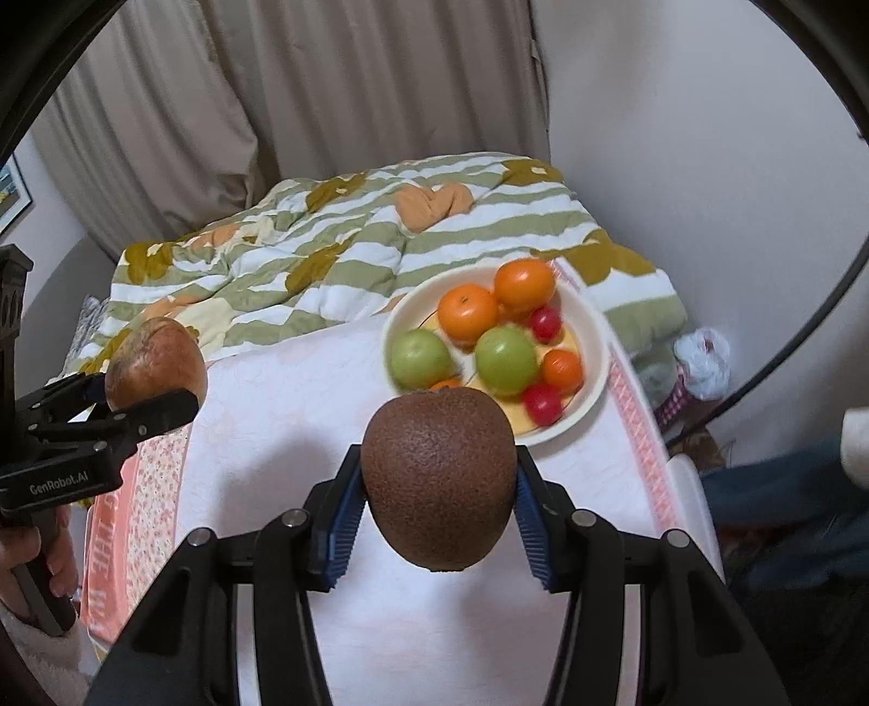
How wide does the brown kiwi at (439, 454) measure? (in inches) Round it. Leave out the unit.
2

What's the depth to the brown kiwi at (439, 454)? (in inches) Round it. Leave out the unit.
4

